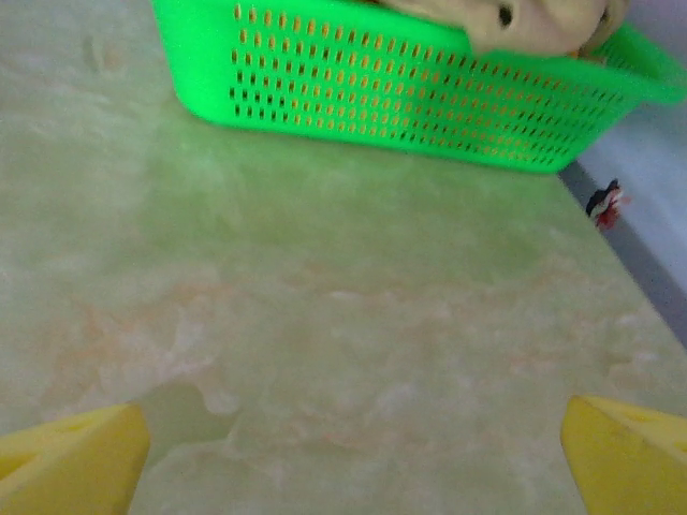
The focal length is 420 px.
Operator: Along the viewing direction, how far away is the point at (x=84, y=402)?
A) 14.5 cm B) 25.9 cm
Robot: A) 14.5 cm
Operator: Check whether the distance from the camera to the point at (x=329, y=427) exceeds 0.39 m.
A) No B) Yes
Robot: A) No
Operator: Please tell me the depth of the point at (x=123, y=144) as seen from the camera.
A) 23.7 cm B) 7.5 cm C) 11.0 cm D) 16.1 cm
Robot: A) 23.7 cm
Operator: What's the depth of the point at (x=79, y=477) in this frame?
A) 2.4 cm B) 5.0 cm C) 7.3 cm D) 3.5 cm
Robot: C) 7.3 cm
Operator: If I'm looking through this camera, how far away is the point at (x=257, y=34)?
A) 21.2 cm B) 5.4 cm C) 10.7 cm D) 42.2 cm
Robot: A) 21.2 cm
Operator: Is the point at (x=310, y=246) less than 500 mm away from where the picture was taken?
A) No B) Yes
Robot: B) Yes
